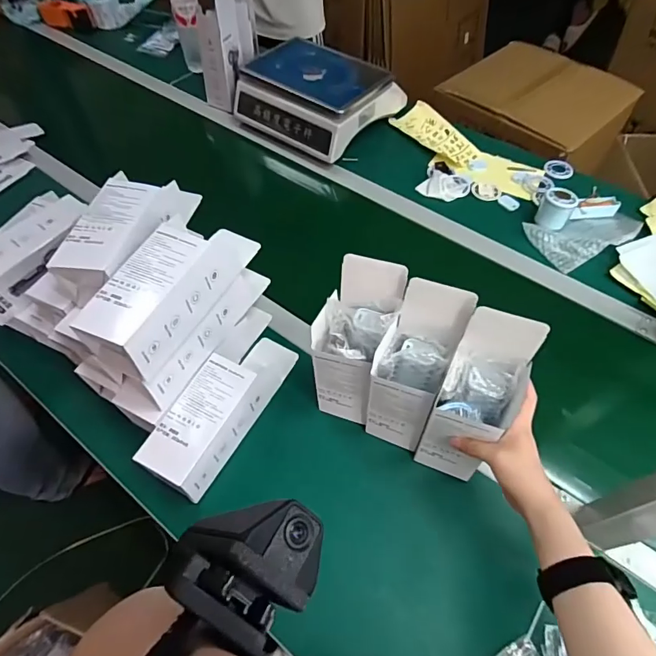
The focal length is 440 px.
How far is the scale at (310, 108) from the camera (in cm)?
98.3
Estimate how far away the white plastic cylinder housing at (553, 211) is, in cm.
79.5
